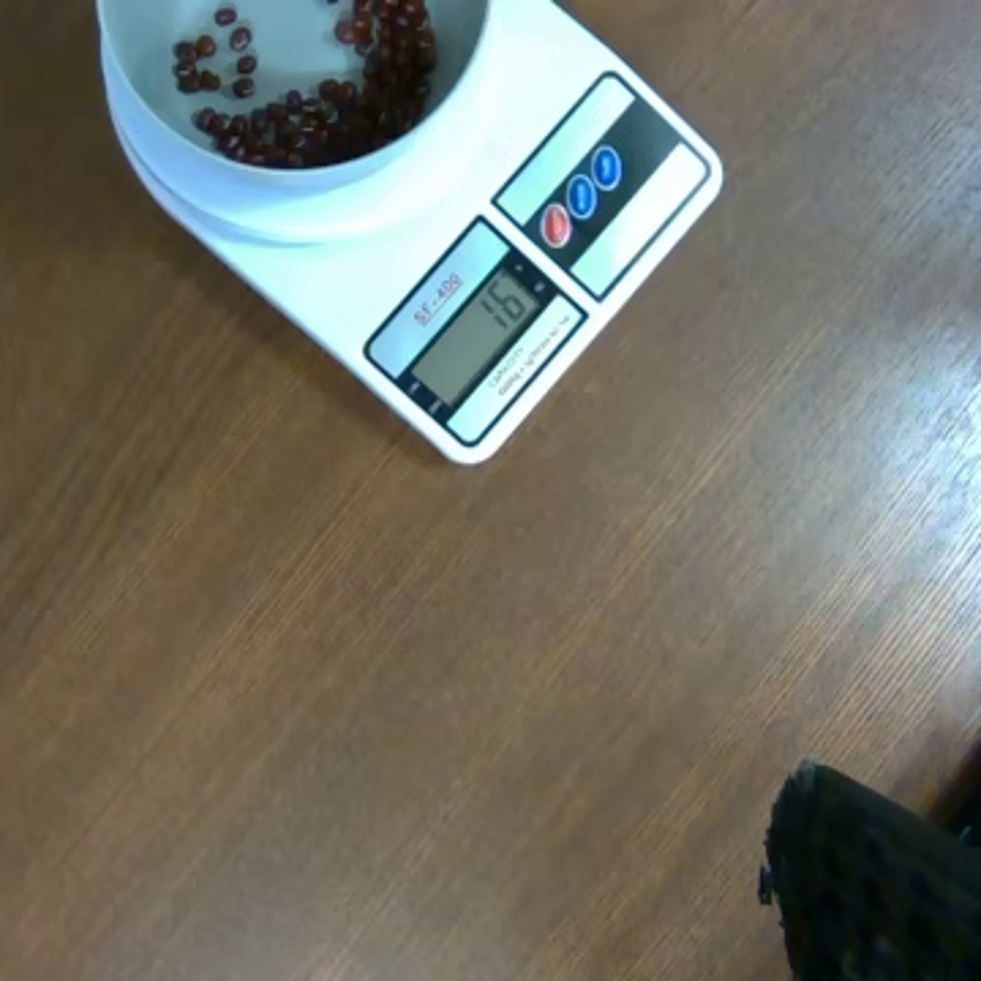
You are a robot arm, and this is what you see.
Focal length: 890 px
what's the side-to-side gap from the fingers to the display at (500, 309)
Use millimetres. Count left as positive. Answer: -47
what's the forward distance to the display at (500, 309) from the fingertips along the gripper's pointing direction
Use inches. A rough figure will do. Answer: 10
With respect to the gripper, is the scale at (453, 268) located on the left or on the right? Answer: right
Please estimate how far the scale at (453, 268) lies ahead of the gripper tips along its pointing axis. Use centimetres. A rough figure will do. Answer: 26
